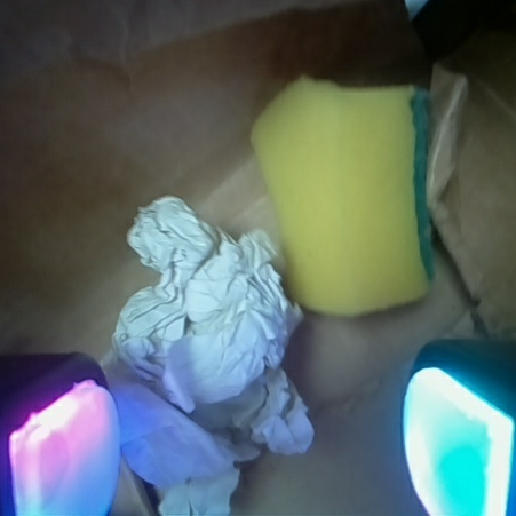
Q: Hey, how wide's the sponge at (340, 152)? Roughly is fine.
A: About 0.03 meters.
Q: How long is the sponge at (340, 152) at its longest point? Roughly is fine.
A: About 0.05 meters.
